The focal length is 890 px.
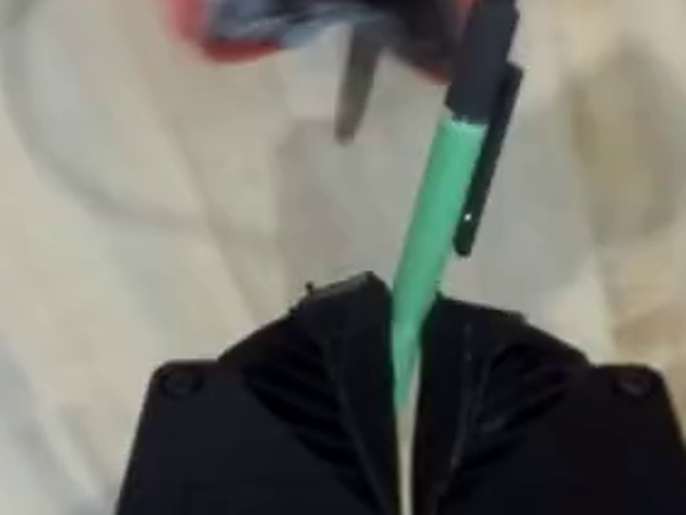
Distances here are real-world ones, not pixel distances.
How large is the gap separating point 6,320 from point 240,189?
106mm

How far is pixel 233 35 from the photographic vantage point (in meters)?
0.229

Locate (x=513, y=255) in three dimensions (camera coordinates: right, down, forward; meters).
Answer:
(0.066, -0.001, 0.339)

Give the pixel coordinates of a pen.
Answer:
(443, 220)

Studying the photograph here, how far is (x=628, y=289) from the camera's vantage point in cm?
34.7

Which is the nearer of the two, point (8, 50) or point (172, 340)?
point (8, 50)

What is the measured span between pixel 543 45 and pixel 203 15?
134 mm

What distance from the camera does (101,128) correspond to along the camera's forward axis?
314 mm

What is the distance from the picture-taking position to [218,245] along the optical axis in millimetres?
336

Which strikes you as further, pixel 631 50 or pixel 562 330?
pixel 562 330

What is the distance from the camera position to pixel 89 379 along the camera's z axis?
363 millimetres

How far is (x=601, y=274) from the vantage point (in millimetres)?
344

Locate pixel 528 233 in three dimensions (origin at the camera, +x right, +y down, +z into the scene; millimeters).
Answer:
(71, -9, 336)

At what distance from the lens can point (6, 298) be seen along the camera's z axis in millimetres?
345

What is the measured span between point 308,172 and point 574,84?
99 mm

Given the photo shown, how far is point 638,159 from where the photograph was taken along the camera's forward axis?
32.2 cm

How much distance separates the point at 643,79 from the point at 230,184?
0.496 feet

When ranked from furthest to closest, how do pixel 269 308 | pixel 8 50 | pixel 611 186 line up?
1. pixel 269 308
2. pixel 611 186
3. pixel 8 50
